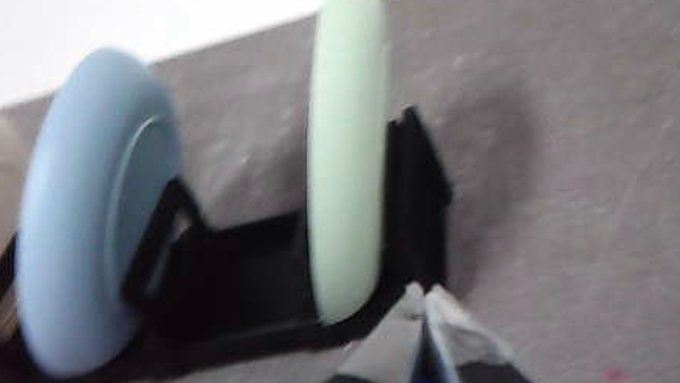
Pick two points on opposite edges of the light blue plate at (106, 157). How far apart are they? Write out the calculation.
Physical span ≈ 17.9 cm
Edge pixels: (49, 374), (132, 58)
Apparent span = √((132 - 49)² + (374 - 58)²) = 327 px
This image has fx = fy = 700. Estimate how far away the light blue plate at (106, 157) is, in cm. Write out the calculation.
Depth = focal length · physical span / apparent span = 700 · 17.9 / 327 = 38.3 cm
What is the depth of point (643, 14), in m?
0.566
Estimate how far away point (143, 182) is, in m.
0.422
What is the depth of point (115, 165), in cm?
36.7
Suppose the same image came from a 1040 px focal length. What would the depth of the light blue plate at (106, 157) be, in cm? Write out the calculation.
Depth = focal length · physical span / apparent span = 1040 · 17.9 / 327 = 56.9 cm
